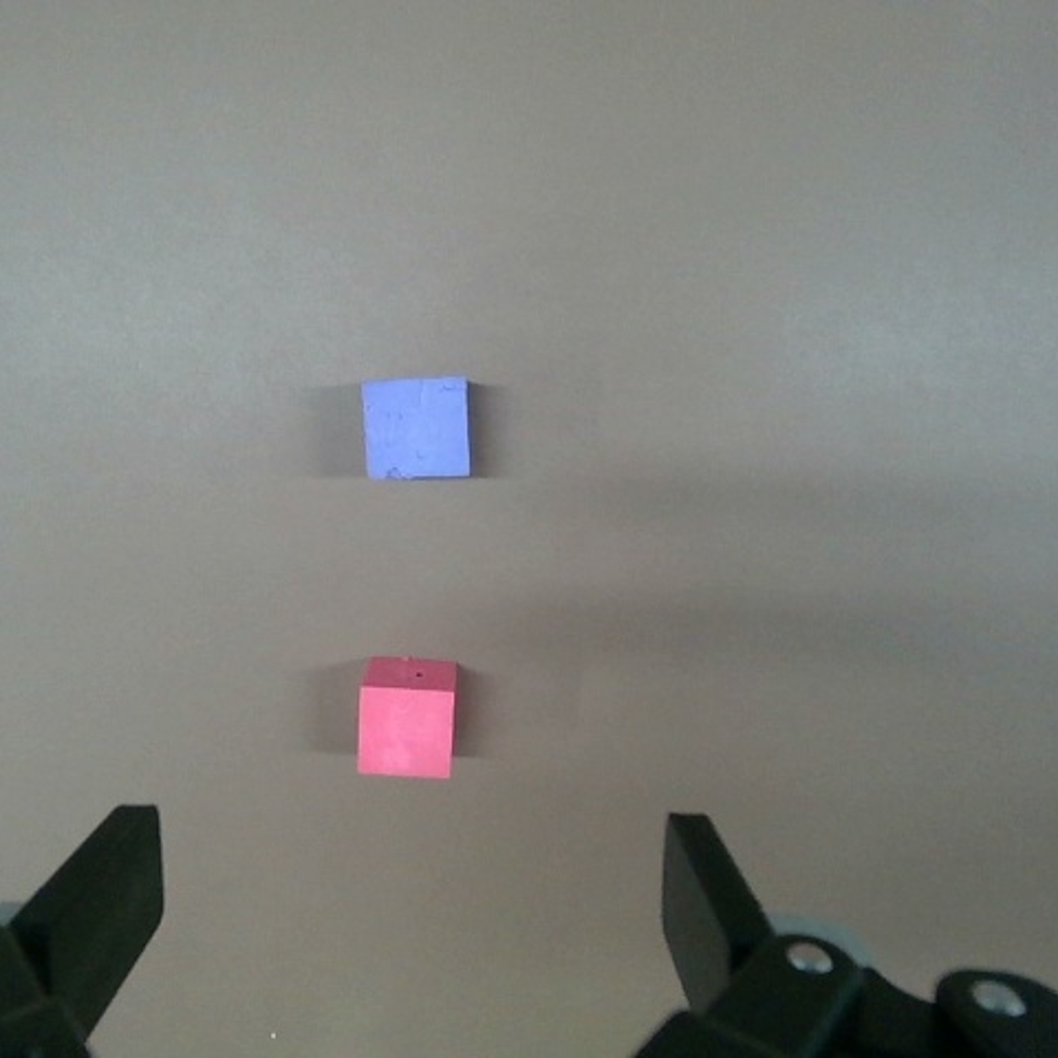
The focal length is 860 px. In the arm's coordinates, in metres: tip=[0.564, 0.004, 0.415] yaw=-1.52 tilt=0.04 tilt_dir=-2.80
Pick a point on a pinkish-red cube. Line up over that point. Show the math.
Pinkish-red cube: at (406, 719)
Spot straight below the gripper: (446, 553)
Error right in the picture ~ -0.027 m
Error up in the picture ~ -0.099 m
Picture right, in the arm's axes = (cos(yaw), sin(yaw)) = (cos(-1.52), sin(-1.52)) = (0.051, -0.999)
Picture up, in the arm's axes = (-sin(yaw), cos(yaw)) = (0.999, 0.051)
Move = error right * picture right + error up * picture up = -0.027 * (0.051, -0.999) + (-0.099) * (0.999, 0.051) = (-0.100, 0.022) m
Goal = tip + move = (0.564, 0.004) + (-0.100, 0.022) = (0.464, 0.026) m
Distance to move = sqrt((-0.100)**2 + 0.022**2) = 0.102 m
Lined up already (within 0.02 m)? 0.102 >= 0.02, so no
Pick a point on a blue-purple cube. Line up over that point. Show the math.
Blue-purple cube: at (415, 428)
Spot straight below the gripper: (446, 553)
Error right in the picture ~ -0.015 m
Error up in the picture ~ 0.084 m
Picture right, in the arm's axes = (cos(yaw), sin(yaw)) = (cos(-1.52), sin(-1.52)) = (0.051, -0.999)
Picture up, in the arm's axes = (-sin(yaw), cos(yaw)) = (0.999, 0.051)
Move = error right * picture right + error up * picture up = -0.015 * (0.051, -0.999) + 0.084 * (0.999, 0.051) = (0.083, 0.019) m
Goal = tip + move = (0.564, 0.004) + (0.083, 0.019) = (0.647, 0.023) m
Distance to move = sqrt(0.083**2 + 0.019**2) = 0.085 m
Lined up already (within 0.02 m)? 0.085 >= 0.02, so no
